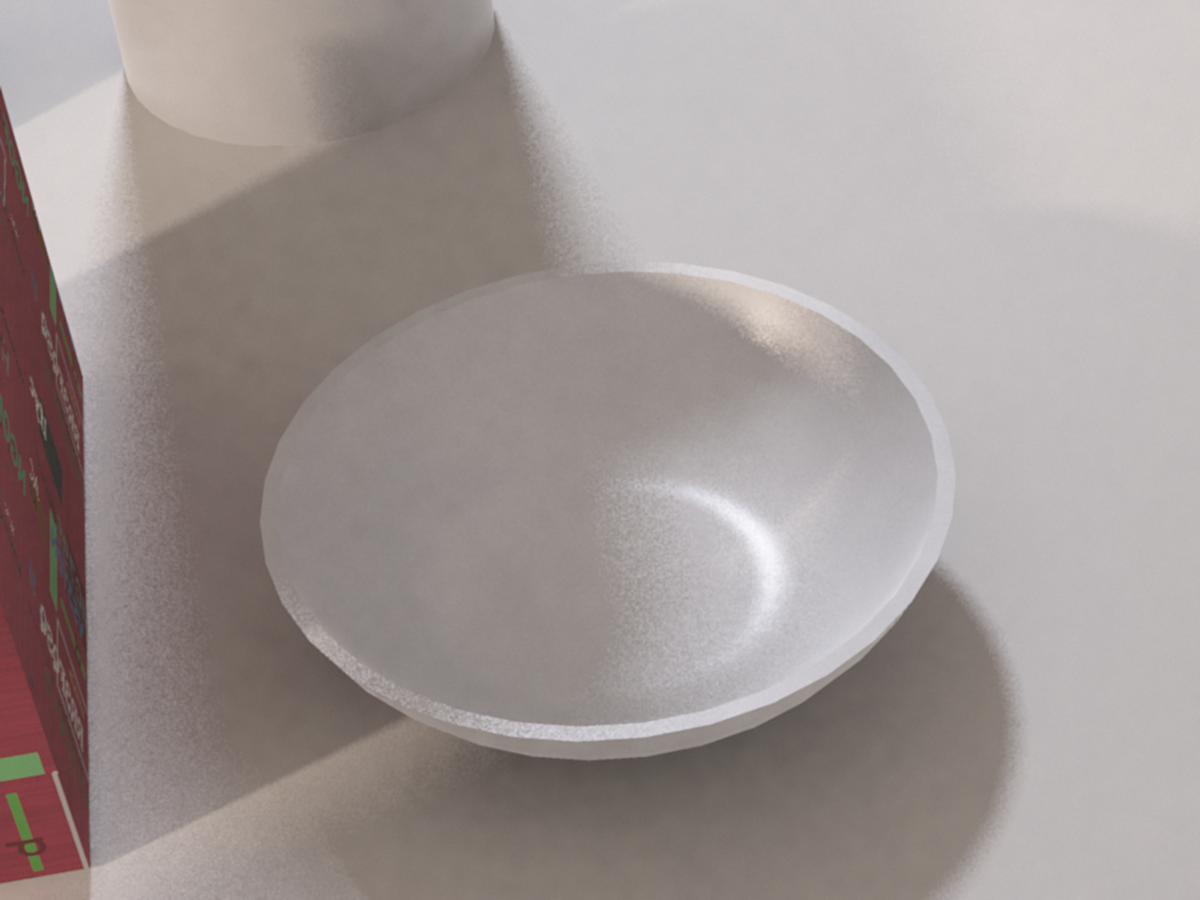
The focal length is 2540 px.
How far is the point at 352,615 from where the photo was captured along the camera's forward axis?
17.20 inches

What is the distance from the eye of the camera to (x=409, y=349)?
0.47 meters

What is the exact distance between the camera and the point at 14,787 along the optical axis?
1.326 ft

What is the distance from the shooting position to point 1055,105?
558mm

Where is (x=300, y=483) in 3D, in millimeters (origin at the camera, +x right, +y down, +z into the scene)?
(-53, 6, 447)

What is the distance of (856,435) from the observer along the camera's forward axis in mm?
458

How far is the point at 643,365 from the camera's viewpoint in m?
0.48

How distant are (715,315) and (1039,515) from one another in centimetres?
7.0

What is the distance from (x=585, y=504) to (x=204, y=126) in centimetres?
15.7

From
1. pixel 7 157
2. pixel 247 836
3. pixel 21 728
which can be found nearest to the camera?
pixel 21 728

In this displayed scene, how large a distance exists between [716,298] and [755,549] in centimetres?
4.9

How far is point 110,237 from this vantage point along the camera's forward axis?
549 mm

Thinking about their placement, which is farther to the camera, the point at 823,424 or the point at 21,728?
the point at 823,424

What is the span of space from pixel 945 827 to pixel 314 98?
235 millimetres

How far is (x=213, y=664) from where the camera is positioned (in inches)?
17.83

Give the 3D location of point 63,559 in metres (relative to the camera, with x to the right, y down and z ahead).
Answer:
(-0.094, 0.019, 0.447)

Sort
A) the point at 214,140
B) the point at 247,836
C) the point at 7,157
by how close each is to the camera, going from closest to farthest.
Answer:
the point at 247,836 < the point at 7,157 < the point at 214,140

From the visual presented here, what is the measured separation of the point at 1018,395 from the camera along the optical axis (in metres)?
0.49

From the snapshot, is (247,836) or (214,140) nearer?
(247,836)

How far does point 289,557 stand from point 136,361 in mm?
103

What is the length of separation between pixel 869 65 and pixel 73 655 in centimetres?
23.8

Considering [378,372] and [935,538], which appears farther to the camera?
[378,372]

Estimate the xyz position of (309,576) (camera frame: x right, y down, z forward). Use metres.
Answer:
(-0.050, 0.022, 0.434)
